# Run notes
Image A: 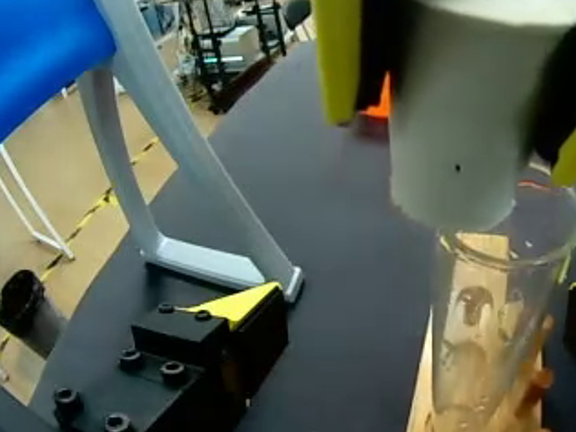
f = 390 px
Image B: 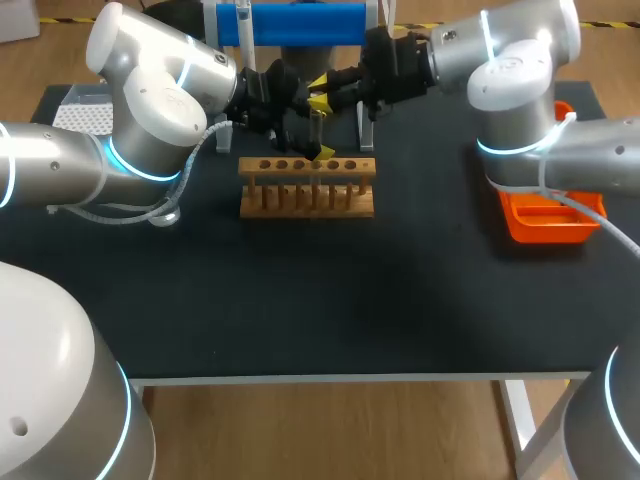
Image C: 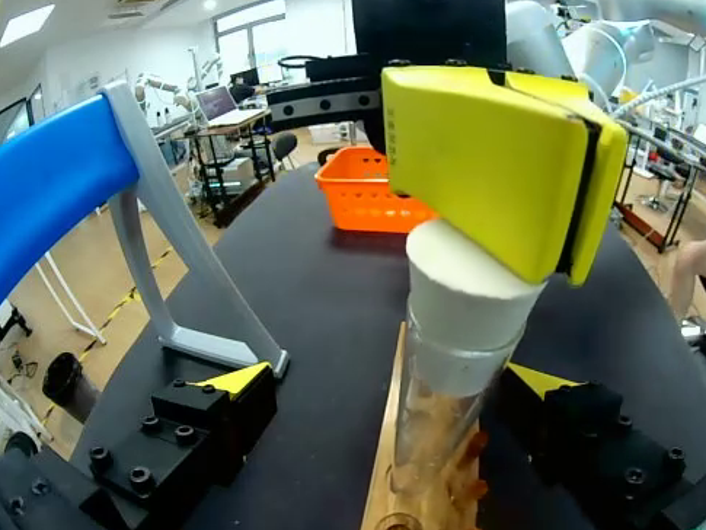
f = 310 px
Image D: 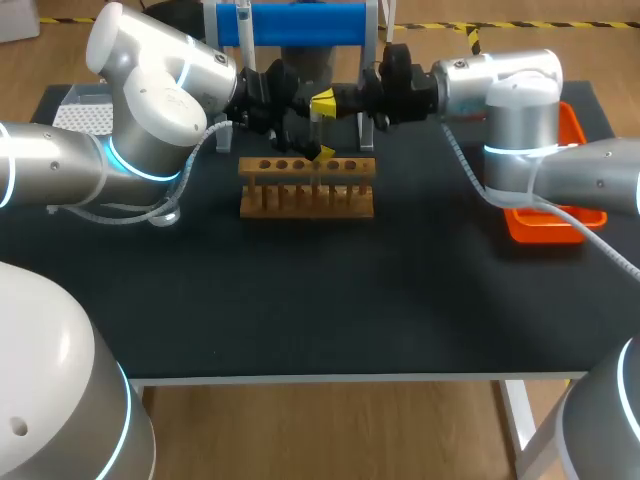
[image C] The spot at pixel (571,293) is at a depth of 12.1 inches.
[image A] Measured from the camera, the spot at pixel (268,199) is 15.1 inches away.
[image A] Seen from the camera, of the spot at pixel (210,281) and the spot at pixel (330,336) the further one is the spot at pixel (210,281).
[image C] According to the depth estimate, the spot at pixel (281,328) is 12.7 inches from the camera.
